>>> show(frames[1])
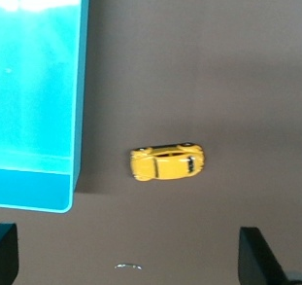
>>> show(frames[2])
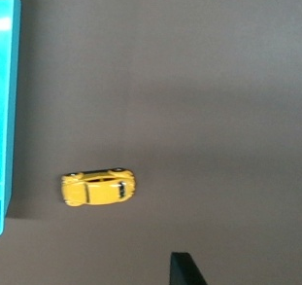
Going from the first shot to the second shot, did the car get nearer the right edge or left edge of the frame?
left edge

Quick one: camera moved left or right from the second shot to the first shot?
left

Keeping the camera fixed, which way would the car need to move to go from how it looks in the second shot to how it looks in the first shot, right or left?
right

